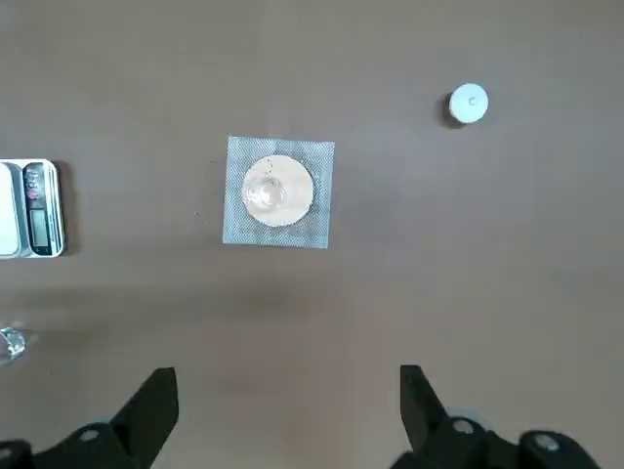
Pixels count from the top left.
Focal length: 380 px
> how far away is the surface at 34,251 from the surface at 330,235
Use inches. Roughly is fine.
18 inches
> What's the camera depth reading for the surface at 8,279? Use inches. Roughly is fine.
24 inches
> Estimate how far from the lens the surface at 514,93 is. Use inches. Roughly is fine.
21 inches
